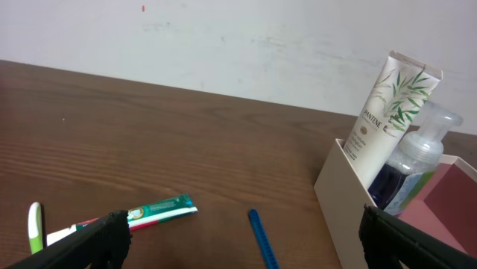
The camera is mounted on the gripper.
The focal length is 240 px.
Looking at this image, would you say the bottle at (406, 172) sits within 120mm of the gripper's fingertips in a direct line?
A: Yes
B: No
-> B: No
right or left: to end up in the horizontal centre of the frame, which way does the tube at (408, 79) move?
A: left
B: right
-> A: left
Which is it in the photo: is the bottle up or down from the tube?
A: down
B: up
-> A: down
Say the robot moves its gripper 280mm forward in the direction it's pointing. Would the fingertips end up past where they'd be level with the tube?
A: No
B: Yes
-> B: Yes
